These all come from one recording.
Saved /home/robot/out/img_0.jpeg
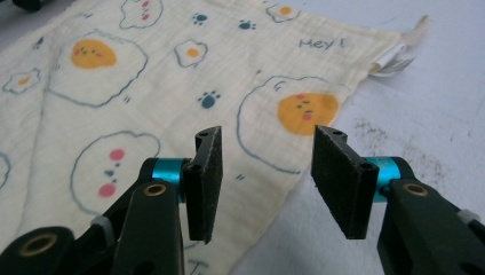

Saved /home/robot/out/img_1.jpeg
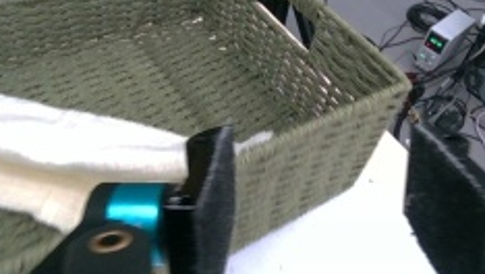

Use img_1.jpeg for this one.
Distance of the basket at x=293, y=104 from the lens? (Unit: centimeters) 40.8 cm
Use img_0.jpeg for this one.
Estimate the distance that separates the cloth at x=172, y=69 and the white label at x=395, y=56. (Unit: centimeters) 16.0 cm
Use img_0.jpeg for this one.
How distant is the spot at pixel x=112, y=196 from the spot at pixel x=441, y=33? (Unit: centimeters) 24.5 cm
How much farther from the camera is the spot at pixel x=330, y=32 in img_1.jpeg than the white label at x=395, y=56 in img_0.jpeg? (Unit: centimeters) 16.6 cm
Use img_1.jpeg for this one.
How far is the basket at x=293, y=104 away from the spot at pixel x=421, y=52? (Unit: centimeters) 129.8 cm
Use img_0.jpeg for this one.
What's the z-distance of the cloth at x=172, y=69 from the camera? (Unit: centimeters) 19.2 cm
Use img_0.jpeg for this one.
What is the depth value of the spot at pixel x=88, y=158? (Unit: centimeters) 15.3 cm
